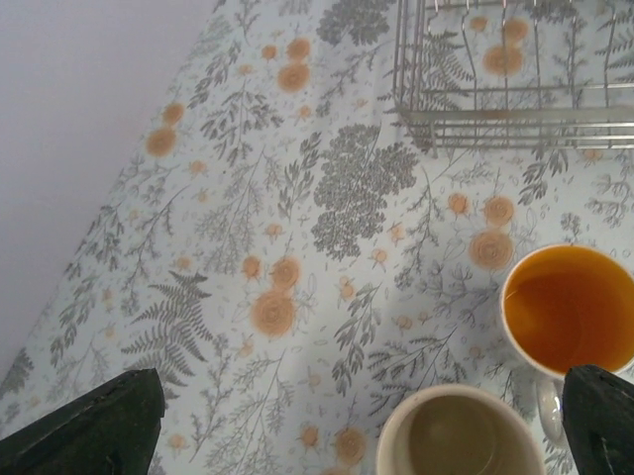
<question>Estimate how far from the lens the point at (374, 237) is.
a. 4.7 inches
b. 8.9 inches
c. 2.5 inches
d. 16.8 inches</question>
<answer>d</answer>
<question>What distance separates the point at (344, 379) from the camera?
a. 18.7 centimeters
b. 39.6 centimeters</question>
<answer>b</answer>
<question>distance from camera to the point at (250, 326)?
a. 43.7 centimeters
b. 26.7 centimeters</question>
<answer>a</answer>
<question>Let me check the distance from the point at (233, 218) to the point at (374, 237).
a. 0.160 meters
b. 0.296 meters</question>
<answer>a</answer>
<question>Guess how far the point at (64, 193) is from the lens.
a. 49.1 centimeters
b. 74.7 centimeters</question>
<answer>a</answer>
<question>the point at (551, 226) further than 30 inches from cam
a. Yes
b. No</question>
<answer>b</answer>
